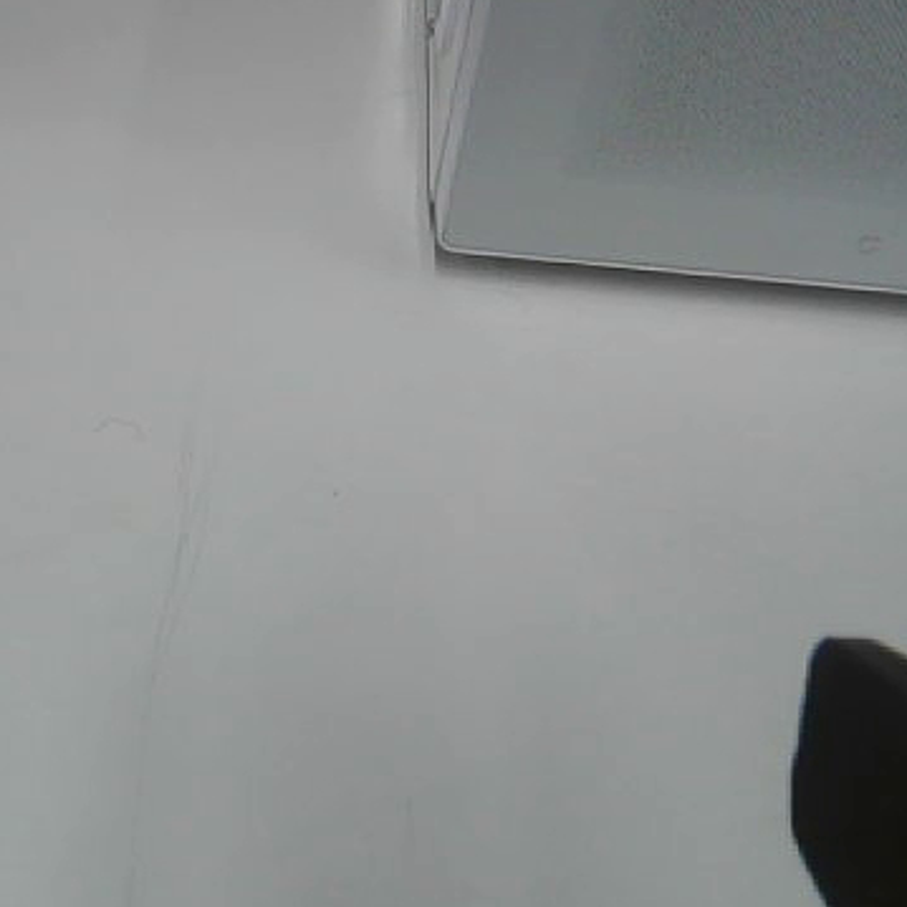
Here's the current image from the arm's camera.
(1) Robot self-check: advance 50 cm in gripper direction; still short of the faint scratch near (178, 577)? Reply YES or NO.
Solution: NO.
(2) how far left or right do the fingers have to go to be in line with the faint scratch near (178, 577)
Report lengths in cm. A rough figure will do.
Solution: Left 4 cm.
